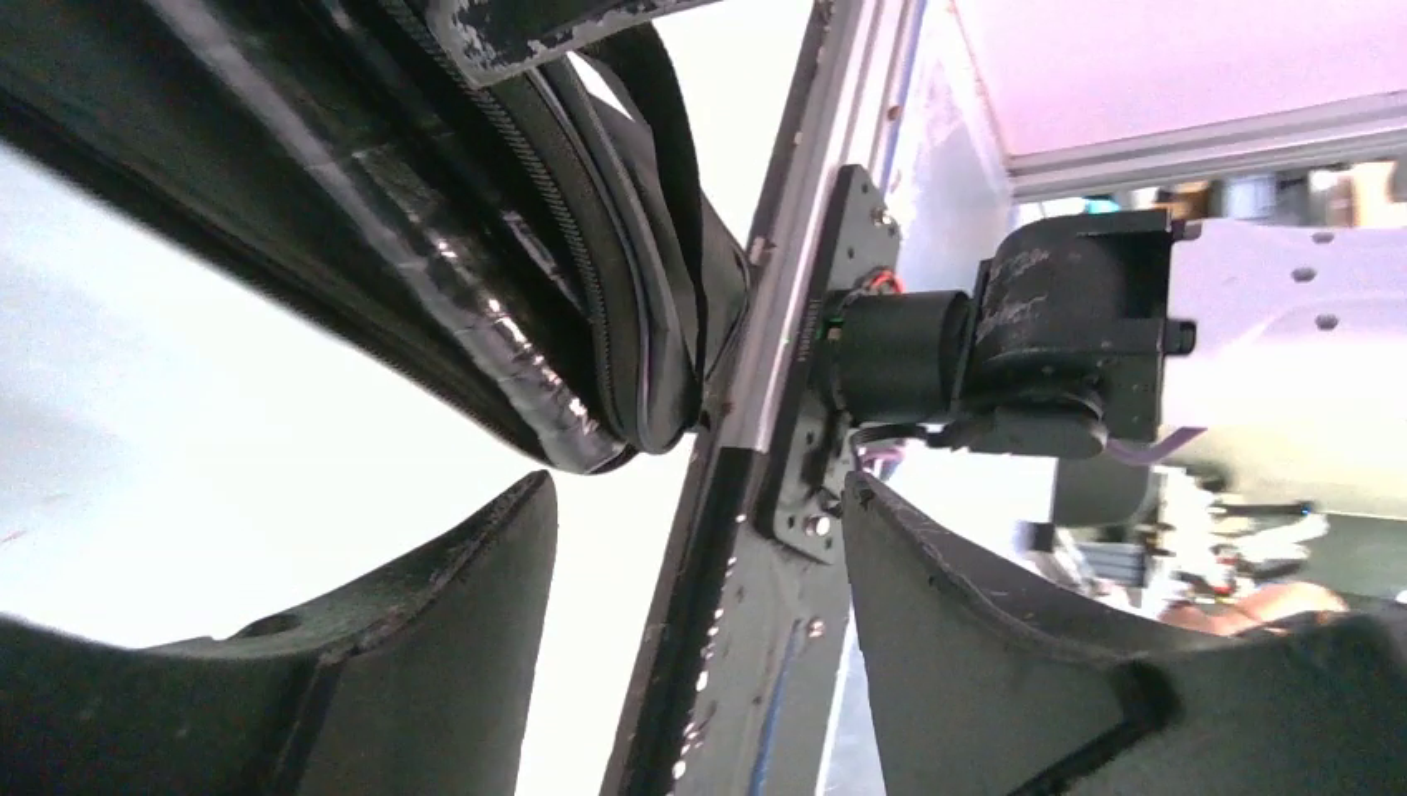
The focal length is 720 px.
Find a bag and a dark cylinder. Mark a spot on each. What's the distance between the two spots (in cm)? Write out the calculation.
Bag: pixel (477, 224), depth ≈ 17.2 cm
Dark cylinder: pixel (896, 335), depth ≈ 31.7 cm
Difference across the image ≈ 14.1 cm
Depth difference = 31.7 - 17.2 = 14.5 cm
Straight-line distance = √(difference across the image² + depth difference²) = √(14.1² + 14.5²) = 20.2 cm
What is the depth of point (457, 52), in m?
0.112
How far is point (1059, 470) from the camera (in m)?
0.833
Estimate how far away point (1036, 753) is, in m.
0.062
